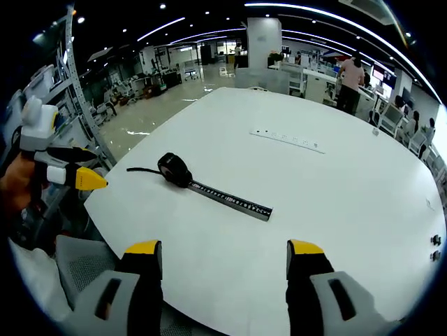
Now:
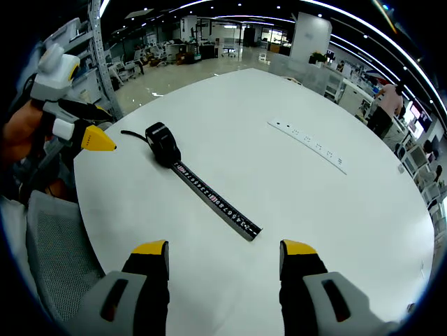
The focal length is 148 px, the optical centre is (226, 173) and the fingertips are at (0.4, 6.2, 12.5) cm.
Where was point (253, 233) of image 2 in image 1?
[267, 214]
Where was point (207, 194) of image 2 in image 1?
[224, 198]
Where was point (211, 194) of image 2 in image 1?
[227, 197]
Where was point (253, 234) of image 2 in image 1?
[267, 214]
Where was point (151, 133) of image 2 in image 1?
[165, 162]
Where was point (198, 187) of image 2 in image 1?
[214, 195]
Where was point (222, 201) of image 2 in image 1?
[236, 198]
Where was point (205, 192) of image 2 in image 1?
[222, 196]
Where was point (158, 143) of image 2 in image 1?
[173, 169]
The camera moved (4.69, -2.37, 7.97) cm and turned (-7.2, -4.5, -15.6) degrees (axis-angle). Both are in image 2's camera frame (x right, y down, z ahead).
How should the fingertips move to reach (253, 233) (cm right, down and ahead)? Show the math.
Same point in image 1: (267, 214)
Lens distortion: small
With the camera's turn undone = (267, 214) rotated by (7.2, 4.5, 15.6) degrees = (268, 206)
Disparity in y = 206 - 233 = -27 px
Pixels from centre = 206 - 173 = 33 px
Depth = (focal length × move down - pixels from centre × move ahead) / disparity = (148 × (-2.37) - 33 × 7.97) / (-27) = (-350.76 - 263.01) / (-27) = -613.77 / (-27) = 22.7 cm
Right of the camera ≈ 4.5 cm
Down from the camera ≈ 9.9 cm
Offset = (right, down, depth) - fingertips = (4.5, 9.9, 22.7) - (0.4, 6.2, 12.5) = (4.1, 3.7, 10.2) cm
Would closing now pinch that exact spot? no
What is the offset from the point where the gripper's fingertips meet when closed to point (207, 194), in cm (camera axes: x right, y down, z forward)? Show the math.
Same point in image 1: (224, 198)
Lens distortion: small
With the camera's turn undone = (224, 198) rotated by (7.2, 4.5, 15.6) degrees = (231, 180)
Disparity in x = 231 - 207 = 24 px
Pixels from centre = 231 - 226 = 5 px
Depth = (focal length × move right - pixels from centre × move ahead) / disparity = (148 × 4.69 - 5 × 7.97) / 24 = (694.12 - 39.85) / 24 = 654.27 / 24 = 27.3 cm
Right of the camera ≈ -3.4 cm
Down from the camera ≈ 4.0 cm
Offset = (right, down, depth) - fingertips = (-3.4, 4.0, 27.3) - (0.4, 6.2, 12.5) = (-3.8, -2.2, 14.8) cm
Would closing now pinch that exact spot? no
